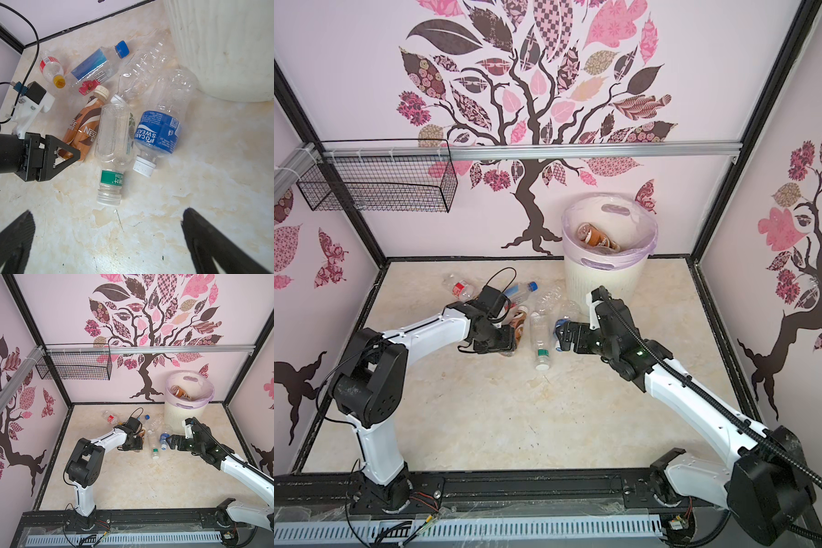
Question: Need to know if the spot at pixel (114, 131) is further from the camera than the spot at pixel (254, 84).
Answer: yes

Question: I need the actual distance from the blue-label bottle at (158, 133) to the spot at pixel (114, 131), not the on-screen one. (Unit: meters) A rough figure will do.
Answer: approx. 0.08 m

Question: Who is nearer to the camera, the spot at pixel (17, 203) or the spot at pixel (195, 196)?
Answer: the spot at pixel (195, 196)

